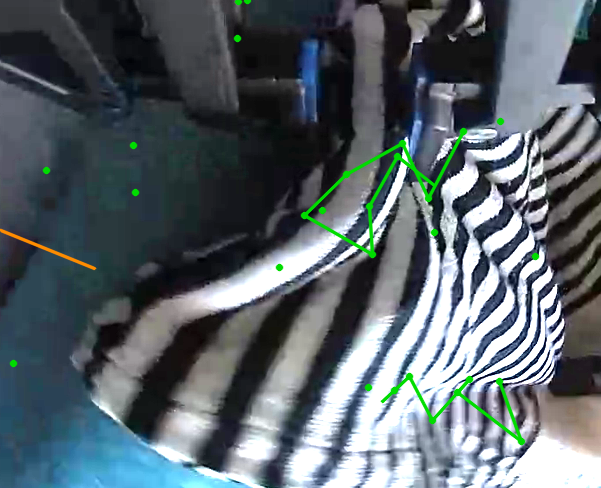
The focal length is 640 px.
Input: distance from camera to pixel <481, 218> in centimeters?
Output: Around 15.7 cm.
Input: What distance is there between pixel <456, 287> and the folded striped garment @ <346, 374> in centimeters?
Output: Roughly 3.6 cm in a straight line.
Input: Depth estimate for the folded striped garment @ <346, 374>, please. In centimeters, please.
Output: The folded striped garment @ <346, 374> sits about 12.7 cm away.
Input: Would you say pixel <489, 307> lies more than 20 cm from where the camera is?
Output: No
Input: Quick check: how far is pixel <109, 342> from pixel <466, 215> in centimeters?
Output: About 8.7 cm apart.
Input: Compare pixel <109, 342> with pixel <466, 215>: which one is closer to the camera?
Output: Pixel <109, 342>, it seems.
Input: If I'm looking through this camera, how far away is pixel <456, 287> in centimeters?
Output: The depth is 14.5 cm.
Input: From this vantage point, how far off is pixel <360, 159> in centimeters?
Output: It's 10.7 cm away.
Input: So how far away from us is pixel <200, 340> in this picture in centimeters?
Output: 11.6 cm from the camera.
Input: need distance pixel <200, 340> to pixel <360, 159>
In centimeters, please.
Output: Roughly 4.3 cm.
